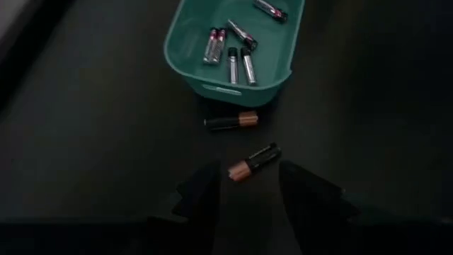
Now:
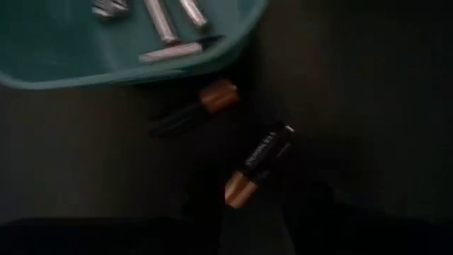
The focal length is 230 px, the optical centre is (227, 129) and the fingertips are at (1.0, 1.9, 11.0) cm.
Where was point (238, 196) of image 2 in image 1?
[239, 174]
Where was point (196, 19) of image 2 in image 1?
[250, 80]
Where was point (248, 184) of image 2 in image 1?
[247, 169]
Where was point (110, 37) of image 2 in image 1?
[203, 71]
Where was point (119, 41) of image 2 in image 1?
[207, 74]
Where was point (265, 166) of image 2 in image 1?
[258, 162]
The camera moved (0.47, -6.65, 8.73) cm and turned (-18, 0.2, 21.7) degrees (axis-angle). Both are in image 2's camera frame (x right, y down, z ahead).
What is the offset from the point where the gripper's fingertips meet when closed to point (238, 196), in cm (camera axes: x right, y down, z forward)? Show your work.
Match in image 1: (239, 174)
Lens distortion: small
Without the rotation = (239, 174) rotated by (18, -0.2, -21.7) degrees = (240, 95)
Parallax in y = 95 - 196 = -101 px
Pixels from centre = 95 - 129 = -34 px
Depth = (focal length * move down - pixels from centre * move ahead) / parallax = (230 * (-6.65) - (-34) * 8.73) / (-101) = (-1529.5 - (-296.82)) / (-101) = -1232.68 / (-101) = 12.2 cm
Right of the camera = (x - centre x) * depth / focal length = (238 - 227) * 12.2 / 230 = 0.6 cm
Down from the camera = (y - centre y) * depth / focal length = (196 - 129) * 12.2 / 230 = 3.6 cm
From the fingertips = (right, down, depth) - fingertips = (0.6, 3.6, 12.2) - (1.0, 1.9, 11.0) = (-0.4, 1.7, 1.2) cm
Would the fingertips close on that exact spot? no
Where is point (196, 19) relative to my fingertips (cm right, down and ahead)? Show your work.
Match in image 1: (250, 80)
Lens distortion: small
Without the rotation = (250, 80) rotated by (18, -0.2, -21.7) degrees = (215, -8)
Parallax in y = -8 - 19 = -27 px
Pixels from centre = -8 - 129 = -137 px
Depth = (focal length * move down - pixels from centre * move ahead) / parallax = (230 * (-6.65) - (-137) * 8.73) / (-27) = (-1529.5 - (-1196.01)) / (-27) = -333.49 / (-27) = 12.4 cm
Right of the camera = (x - centre x) * depth / focal length = (196 - 227) * 12.4 / 230 = -1.7 cm
Down from the camera = (y - centre y) * depth / focal length = (19 - 129) * 12.4 / 230 = -5.9 cm
From the fingertips = (right, down, depth) - fingertips = (-1.7, -5.9, 12.4) - (1.0, 1.9, 11.0) = (-2.7, -7.8, 1.4) cm
Would the fingertips close on that exact spot? no
